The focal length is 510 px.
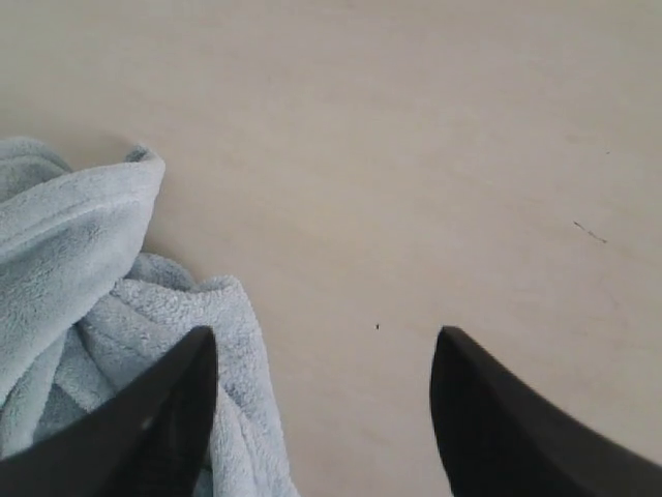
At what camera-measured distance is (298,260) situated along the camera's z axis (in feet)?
1.097

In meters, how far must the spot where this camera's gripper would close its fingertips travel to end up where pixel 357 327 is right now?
0.194

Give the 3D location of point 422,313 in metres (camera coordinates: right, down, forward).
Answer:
(0.057, 0.052, 0.311)

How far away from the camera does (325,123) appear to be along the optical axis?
14.92 inches

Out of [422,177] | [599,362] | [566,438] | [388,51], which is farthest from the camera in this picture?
[388,51]

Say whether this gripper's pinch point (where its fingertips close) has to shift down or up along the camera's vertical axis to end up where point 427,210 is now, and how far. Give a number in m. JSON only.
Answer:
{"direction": "up", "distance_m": 0.043}

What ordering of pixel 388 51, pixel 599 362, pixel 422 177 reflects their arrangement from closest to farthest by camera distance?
pixel 599 362, pixel 422 177, pixel 388 51

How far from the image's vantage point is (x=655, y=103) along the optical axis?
1.166 feet

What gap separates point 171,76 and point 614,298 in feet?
1.172

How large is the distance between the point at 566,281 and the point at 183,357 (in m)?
0.271

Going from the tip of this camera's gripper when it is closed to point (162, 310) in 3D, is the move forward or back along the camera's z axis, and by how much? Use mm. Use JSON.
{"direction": "forward", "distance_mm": 158}

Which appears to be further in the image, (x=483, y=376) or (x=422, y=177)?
(x=422, y=177)

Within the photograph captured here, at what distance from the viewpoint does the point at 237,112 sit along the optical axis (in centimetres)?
39.2

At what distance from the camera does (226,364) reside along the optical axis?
0.295 meters

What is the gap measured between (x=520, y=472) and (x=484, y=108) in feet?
1.090

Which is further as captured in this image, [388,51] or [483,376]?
[388,51]

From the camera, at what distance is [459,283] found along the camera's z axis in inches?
12.43

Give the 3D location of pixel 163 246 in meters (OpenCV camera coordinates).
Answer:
(-0.113, 0.013, 0.349)

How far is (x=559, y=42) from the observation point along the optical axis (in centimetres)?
38.8

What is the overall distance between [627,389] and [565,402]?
1.35 inches

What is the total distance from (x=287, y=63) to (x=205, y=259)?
0.173 m

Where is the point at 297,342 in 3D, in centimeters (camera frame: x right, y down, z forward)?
(-2.0, 7.0, 31.2)

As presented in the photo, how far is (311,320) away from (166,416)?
23.6 centimetres

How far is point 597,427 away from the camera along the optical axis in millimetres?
274

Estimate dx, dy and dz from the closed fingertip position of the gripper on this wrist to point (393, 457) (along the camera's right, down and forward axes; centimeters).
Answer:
(3.5, 9.3, 15.9)

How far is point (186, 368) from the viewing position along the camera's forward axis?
0.306ft

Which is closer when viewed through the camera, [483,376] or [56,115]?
[483,376]
